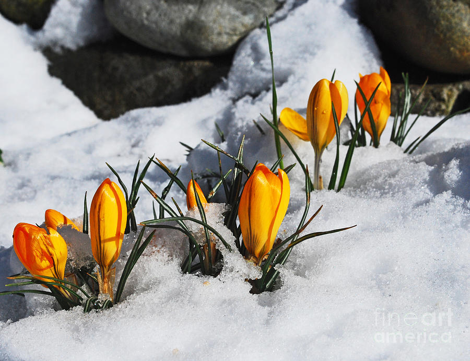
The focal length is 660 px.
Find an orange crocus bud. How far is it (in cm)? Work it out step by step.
Location: (107, 229)
Edges: (105, 292), (108, 178)
Span in the image = sqrt((108 - 105)^2 + (292 - 178)^2) = 114 px
Physical span: about 5.6 cm
Distance = focal length * physical span / span in the image = 660 * 5.6 / 114 = 32.4 cm
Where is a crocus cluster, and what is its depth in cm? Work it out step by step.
Location: (55, 246)
Edges: (20, 260), (126, 217)
Span in the image = sqrt((126 - 20)^2 + (260 - 217)^2) = 114 px
Physical span: about 5.6 cm
Distance = focal length * physical span / span in the image = 660 * 5.6 / 114 = 32.4 cm
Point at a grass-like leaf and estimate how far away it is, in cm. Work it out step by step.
Location: (274, 95)
Edges: (267, 16), (282, 169)
Span in the image = sqrt((282 - 267)^2 + (169 - 16)^2) = 154 px
Physical span: about 10.3 cm
Distance = focal length * physical span / span in the image = 660 * 10.3 / 154 = 44.1 cm
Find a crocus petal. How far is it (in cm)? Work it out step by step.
Location: (263, 209)
Edges: (255, 256), (268, 169)
Span in the image = sqrt((268 - 255)^2 + (256 - 169)^2) = 88 px
Physical span: about 4.4 cm
Distance = focal length * physical span / span in the image = 660 * 4.4 / 88 = 33.0 cm
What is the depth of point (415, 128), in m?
0.600
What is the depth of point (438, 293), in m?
0.347
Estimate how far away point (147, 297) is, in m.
0.351
